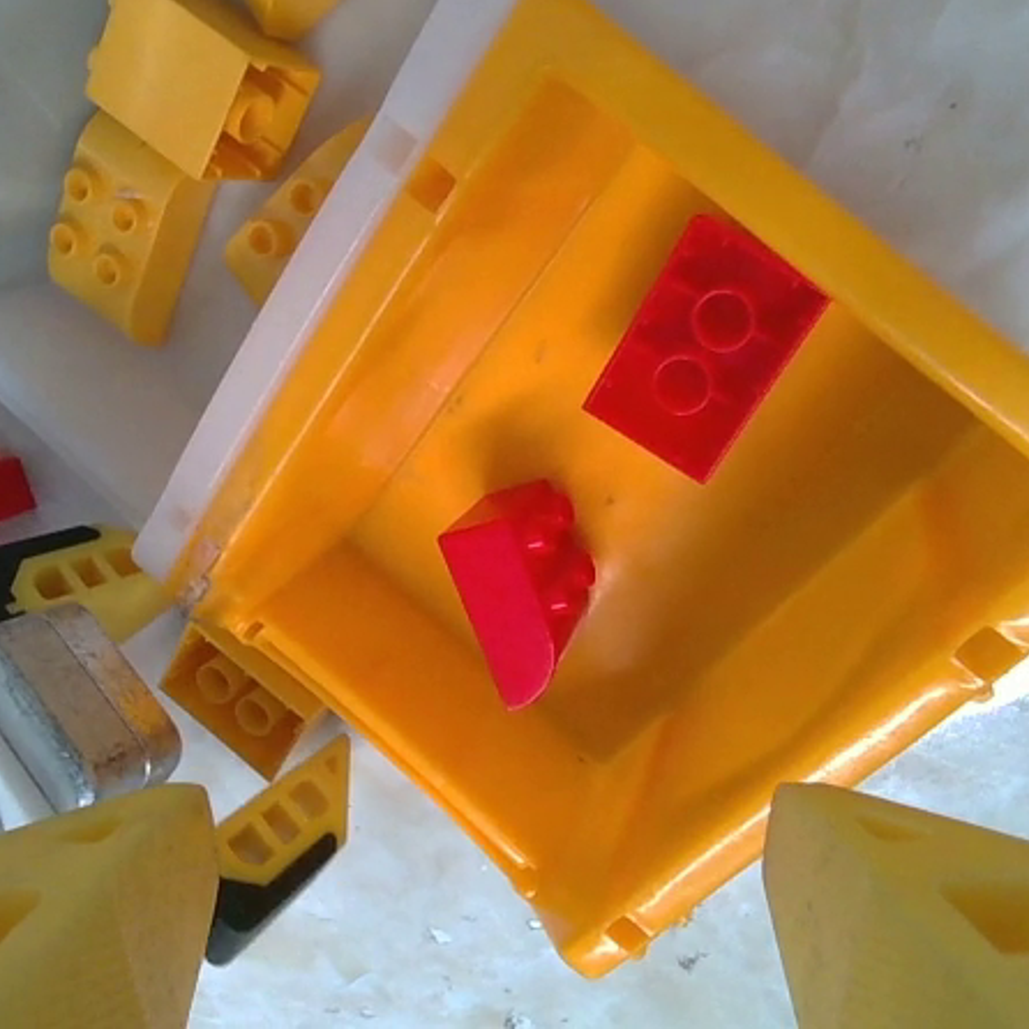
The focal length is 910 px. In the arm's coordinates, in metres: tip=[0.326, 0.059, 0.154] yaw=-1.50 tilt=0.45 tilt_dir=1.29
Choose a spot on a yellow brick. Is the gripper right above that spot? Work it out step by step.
Yellow brick: at (185, 72)
Spot straight below the gripper: (728, 470)
Error right in the picture ≈ -0.122 m
Error up in the picture ≈ 0.091 m
Picture right, in the arm's axes = (cos(yaw), sin(yaw)) = (cos(-1.50), sin(-1.50)) = (0.071, -0.997)
Picture up, in the arm's axes = (-sin(yaw), cos(yaw)) = (0.997, 0.071)
Move = error right × picture right + error up × picture up = -0.122 × (0.071, -0.997) + 0.091 × (0.997, 0.071) = (0.082, 0.128) m
New position = tip + move = (0.326, 0.059) + (0.082, 0.128) = (0.408, 0.187) m
Distance to move = √(0.082² + 0.128²) = 0.152 m
Lined up (within 0.02 m)? 0.152 ≥ 0.02, so no
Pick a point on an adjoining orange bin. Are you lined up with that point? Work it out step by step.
Adjoining orange bin: at (917, 508)
Spot straight below the gripper: (728, 470)
Error right in the picture ≈ 0.041 m
Error up in the picture ≈ -0.002 m
Picture right, in the arm's axes = (cos(yaw), sin(yaw)) = (cos(-1.50), sin(-1.50)) = (0.071, -0.997)
Picture up, in the arm's axes = (-sin(yaw), cos(yaw)) = (0.997, 0.071)
Move = error right × picture right + error up × picture up = 0.041 × (0.071, -0.997) + (-0.002) × (0.997, 0.071) = (0.001, -0.041) m
New position = tip + move = (0.326, 0.059) + (0.001, -0.041) = (0.327, 0.018) m
Distance to move = √(0.001² + (-0.041)²) = 0.041 m
Lined up (within 0.02 m)? 0.041 ≥ 0.02, so no
